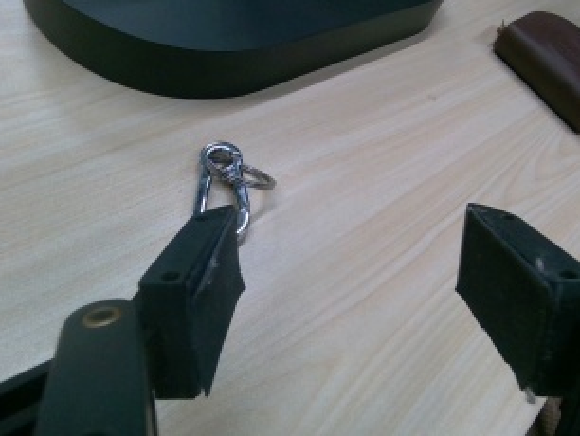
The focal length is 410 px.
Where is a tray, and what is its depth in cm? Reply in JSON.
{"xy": [120, 33], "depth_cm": 16.6}
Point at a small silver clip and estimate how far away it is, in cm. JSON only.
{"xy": [222, 165], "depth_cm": 18.0}
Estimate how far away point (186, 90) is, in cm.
19.2
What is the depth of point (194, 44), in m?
0.22
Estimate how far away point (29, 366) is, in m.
0.12
